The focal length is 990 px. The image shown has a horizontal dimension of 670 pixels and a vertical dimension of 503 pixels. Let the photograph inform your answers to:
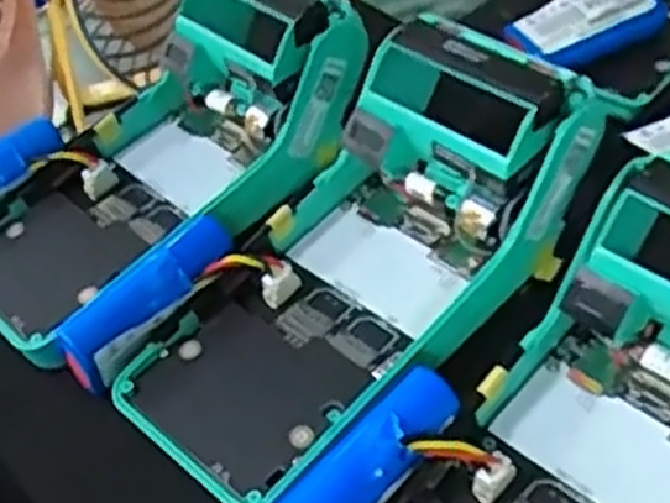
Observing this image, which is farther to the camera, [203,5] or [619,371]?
[203,5]

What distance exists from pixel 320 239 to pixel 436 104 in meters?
0.070

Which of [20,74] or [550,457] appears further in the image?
[20,74]

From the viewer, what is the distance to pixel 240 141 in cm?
40.4

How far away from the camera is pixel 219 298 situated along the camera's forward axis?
340 millimetres

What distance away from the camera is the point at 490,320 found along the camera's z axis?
0.342 m

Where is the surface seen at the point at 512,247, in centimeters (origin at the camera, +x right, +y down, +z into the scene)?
(5.7, -0.1, 32.5)

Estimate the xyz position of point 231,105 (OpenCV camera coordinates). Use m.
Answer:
(-0.042, -0.059, 0.399)

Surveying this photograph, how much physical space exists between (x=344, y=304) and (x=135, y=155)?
123mm

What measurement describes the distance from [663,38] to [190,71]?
22.7 cm

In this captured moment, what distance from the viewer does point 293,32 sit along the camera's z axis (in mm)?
363

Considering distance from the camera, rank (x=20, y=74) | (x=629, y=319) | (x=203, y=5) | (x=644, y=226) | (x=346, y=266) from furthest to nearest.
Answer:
(x=20, y=74) > (x=203, y=5) > (x=346, y=266) > (x=644, y=226) > (x=629, y=319)

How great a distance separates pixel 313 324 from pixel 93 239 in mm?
105

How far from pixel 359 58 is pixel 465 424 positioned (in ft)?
0.499

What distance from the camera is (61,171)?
39.1 cm

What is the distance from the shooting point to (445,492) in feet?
0.945

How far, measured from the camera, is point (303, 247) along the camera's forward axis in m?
0.361

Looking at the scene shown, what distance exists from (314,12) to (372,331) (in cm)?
12.0

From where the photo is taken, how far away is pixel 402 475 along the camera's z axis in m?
0.280

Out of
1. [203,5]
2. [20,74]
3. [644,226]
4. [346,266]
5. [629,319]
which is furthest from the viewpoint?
[20,74]

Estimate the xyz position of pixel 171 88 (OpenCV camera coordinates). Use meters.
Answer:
(-0.069, -0.069, 0.415)

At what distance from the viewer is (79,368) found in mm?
329

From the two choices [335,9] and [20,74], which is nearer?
[335,9]
